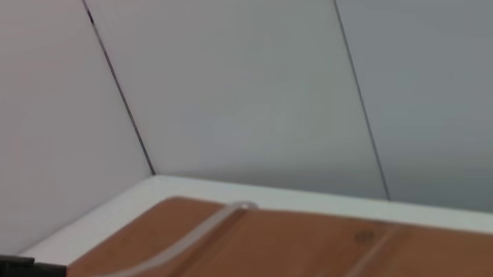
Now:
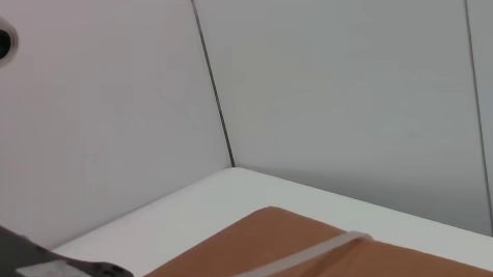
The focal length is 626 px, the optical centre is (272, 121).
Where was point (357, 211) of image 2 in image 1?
[243, 187]
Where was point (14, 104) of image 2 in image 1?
out of view
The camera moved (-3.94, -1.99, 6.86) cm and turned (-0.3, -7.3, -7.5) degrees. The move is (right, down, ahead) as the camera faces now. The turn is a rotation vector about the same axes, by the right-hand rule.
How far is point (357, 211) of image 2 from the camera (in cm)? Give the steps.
Same point in image 1: (243, 187)
Lens distortion: small
Corrected for the turn = (243, 187) rotated by (0.3, 7.3, 7.5) degrees = (314, 185)
Disparity in x = 314 - 357 = -43 px
Pixels from centre = 314 - 272 = 42 px
Depth = (focal length * move right - pixels from centre * move ahead) / disparity = (626 * (-3.94) - 42 * 6.86) / (-43) = (-2466.44 - 288.12) / (-43) = -2754.56 / (-43) = 64.1 cm
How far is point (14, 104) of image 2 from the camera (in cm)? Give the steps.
Same point in image 1: out of view, so can't triangulate
Depth by eye ~ 70.6 cm
